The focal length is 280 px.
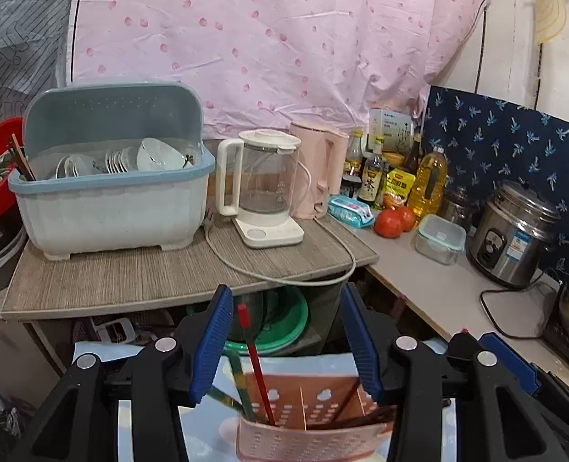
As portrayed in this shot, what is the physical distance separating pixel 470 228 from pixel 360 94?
62.9 centimetres

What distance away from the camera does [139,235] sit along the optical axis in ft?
1.559

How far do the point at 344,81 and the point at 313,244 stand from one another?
556 millimetres

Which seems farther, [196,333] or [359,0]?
[359,0]

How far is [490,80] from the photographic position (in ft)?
2.637

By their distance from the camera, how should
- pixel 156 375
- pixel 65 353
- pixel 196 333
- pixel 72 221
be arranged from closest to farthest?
1. pixel 156 375
2. pixel 196 333
3. pixel 72 221
4. pixel 65 353

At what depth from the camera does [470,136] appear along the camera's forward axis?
888mm

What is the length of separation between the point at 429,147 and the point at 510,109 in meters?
0.430

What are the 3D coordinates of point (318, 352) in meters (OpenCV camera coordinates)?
(0.111, 0.398, 0.864)

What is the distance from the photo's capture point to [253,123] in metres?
0.746

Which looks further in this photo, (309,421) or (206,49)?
(206,49)

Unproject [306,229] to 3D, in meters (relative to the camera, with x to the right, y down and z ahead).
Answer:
(0.056, -0.005, 0.710)

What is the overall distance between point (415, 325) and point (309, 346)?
36.1cm

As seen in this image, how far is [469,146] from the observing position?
0.907 meters

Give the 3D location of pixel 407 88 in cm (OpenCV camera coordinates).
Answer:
(49.2, -56.1, 94.4)

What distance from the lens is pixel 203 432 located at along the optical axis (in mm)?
294

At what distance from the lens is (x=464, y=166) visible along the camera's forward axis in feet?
3.136

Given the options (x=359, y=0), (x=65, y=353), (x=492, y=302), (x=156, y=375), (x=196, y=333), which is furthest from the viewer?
(x=359, y=0)

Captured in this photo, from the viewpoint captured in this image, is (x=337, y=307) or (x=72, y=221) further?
(x=337, y=307)

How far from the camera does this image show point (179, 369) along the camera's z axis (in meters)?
0.071

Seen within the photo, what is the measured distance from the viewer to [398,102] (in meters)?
1.001

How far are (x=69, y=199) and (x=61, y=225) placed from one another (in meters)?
0.058

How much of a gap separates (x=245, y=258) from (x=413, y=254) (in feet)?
1.525
